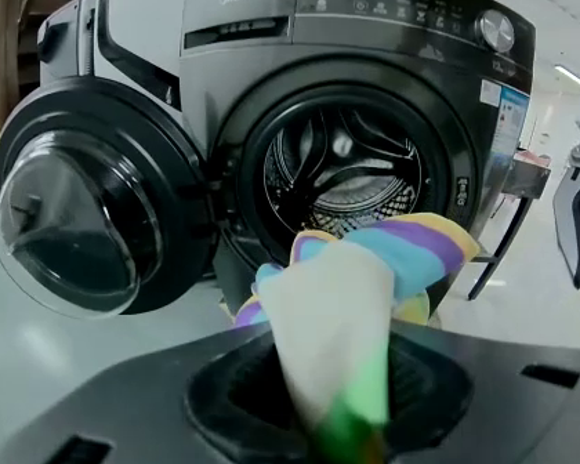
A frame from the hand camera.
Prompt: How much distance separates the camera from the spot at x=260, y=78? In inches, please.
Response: Approx. 10.0 in

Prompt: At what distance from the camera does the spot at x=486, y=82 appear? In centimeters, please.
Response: Approx. 17.1 cm

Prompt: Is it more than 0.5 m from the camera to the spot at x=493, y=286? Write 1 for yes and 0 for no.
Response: 1

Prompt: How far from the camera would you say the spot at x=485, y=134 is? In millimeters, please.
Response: Approx. 212 mm

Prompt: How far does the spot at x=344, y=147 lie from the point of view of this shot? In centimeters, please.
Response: Approx. 67.8 cm

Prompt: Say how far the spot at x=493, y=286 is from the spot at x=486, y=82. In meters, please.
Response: Approx. 1.470 m

